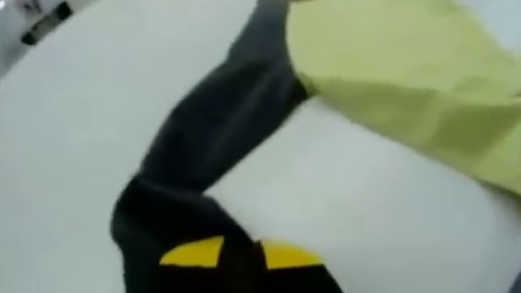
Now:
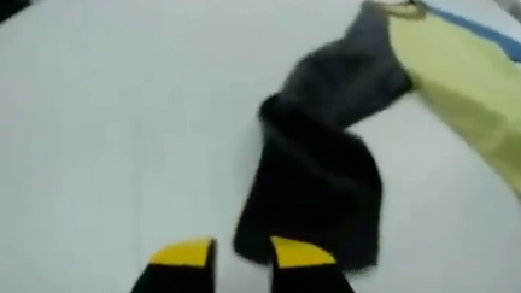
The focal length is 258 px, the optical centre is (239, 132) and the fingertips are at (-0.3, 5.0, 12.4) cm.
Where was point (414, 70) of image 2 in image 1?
[306, 70]
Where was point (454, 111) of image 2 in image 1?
[365, 105]
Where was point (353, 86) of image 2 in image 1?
[236, 115]
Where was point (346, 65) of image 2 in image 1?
[235, 87]
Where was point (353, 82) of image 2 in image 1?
[238, 109]
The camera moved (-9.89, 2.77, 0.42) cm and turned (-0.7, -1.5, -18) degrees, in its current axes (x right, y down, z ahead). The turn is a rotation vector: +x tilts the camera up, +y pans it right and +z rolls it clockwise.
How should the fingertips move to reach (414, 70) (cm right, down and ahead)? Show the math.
Same point in image 1: (306, 70)
Lens distortion: too large to triangulate
Depth ≈ 21.5 cm
Right of the camera ≈ 18.1 cm
Down from the camera ≈ -6.3 cm
Offset = (right, down, depth) - fingertips = (18.1, -6.3, 21.5) - (-0.3, 5.0, 12.4) = (18.4, -11.3, 9.1) cm
Between the fingers? no
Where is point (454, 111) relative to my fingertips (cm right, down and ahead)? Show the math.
Same point in image 1: (365, 105)
Lens distortion: too large to triangulate
Depth ≈ 18.3 cm
Right of the camera ≈ 20.7 cm
Down from the camera ≈ -2.0 cm
Offset = (right, down, depth) - fingertips = (20.7, -2.0, 18.3) - (-0.3, 5.0, 12.4) = (21.0, -7.0, 5.9) cm
Between the fingers? no
